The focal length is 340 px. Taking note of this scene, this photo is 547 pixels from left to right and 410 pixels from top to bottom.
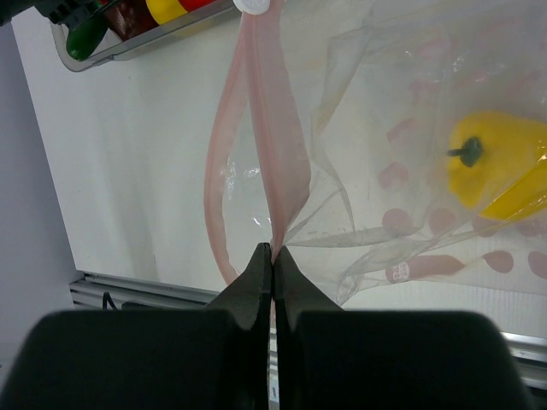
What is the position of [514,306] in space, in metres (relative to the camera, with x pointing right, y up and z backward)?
(0.224, -0.092, -0.312)

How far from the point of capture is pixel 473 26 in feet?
0.914

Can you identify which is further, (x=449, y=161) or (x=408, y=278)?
(x=408, y=278)

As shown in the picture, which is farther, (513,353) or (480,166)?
(513,353)

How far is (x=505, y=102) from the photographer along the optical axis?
0.902ft

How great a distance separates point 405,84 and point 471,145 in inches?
3.25

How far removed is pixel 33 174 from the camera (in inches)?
27.53

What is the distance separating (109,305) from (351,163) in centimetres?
58.2

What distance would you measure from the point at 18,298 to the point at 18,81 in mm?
445

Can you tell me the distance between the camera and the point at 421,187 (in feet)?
1.055

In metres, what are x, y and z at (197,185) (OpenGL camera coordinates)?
(-0.115, 0.033, -0.484)

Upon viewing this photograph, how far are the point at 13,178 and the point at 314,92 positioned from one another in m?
0.656

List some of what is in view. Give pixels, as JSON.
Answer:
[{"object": "zipper", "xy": [279, 144]}]

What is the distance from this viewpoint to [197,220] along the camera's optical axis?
501mm

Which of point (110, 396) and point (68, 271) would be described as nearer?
point (110, 396)

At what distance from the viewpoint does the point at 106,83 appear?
0.536 meters

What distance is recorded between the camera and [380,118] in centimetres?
33.0

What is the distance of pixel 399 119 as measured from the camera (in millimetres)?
322
